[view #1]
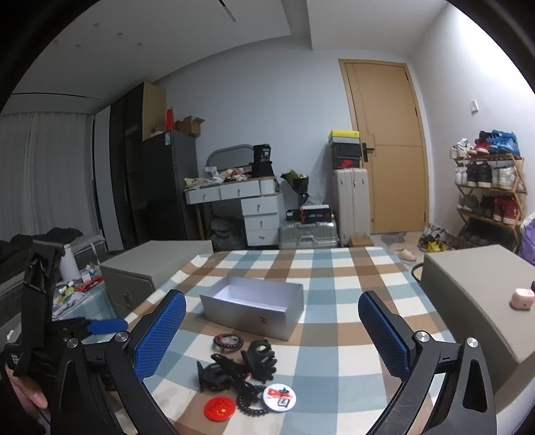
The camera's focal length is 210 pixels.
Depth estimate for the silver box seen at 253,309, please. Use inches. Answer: 12.8
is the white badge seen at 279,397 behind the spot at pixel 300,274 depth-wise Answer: Nope.
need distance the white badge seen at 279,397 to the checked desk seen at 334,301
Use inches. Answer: 10.2
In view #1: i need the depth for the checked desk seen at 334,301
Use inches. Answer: 16.3
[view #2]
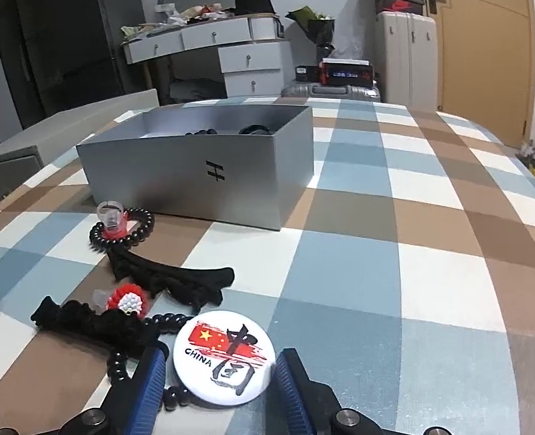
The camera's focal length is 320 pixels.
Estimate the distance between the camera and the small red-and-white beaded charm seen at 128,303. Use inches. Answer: 5.3
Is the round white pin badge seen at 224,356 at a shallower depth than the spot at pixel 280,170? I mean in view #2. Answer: Yep.
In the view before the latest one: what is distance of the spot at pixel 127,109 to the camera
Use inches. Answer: 75.5
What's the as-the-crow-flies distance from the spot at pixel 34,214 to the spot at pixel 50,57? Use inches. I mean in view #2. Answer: 92.0
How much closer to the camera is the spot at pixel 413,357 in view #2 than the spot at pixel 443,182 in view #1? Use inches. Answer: 60.0
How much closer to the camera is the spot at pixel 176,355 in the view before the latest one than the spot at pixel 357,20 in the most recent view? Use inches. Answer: 56.0
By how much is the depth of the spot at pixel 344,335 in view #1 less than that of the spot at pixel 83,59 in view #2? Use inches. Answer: 55.4
